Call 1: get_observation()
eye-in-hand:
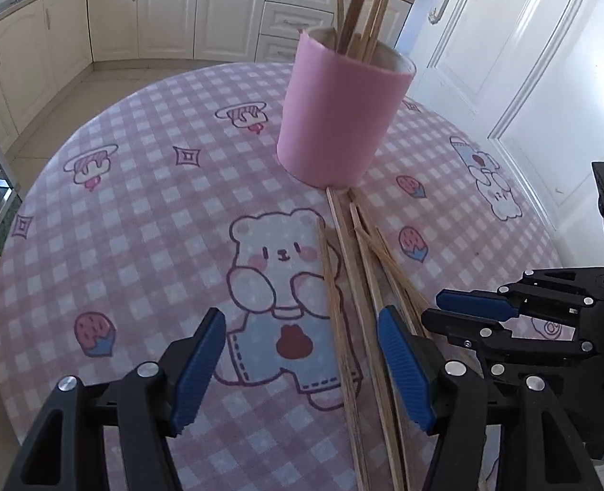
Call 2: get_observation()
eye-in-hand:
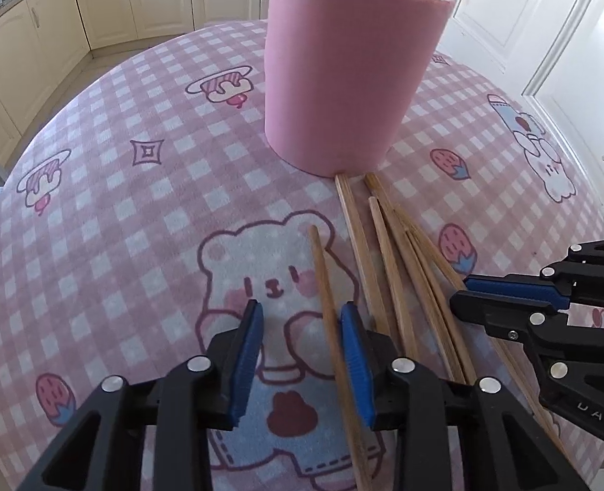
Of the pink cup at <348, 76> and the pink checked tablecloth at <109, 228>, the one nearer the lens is the pink cup.
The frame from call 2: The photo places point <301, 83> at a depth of 11.4 cm.
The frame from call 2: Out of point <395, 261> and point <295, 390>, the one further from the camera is point <395, 261>.
